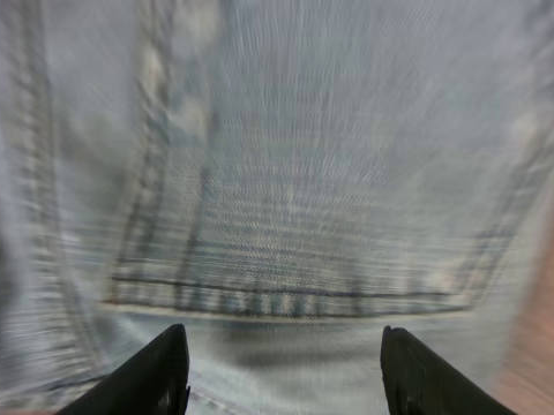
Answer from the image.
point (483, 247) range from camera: 15 centimeters
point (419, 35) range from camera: 13 centimeters
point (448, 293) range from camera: 16 centimeters
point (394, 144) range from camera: 14 centimeters
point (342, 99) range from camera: 14 centimeters
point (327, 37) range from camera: 14 centimeters
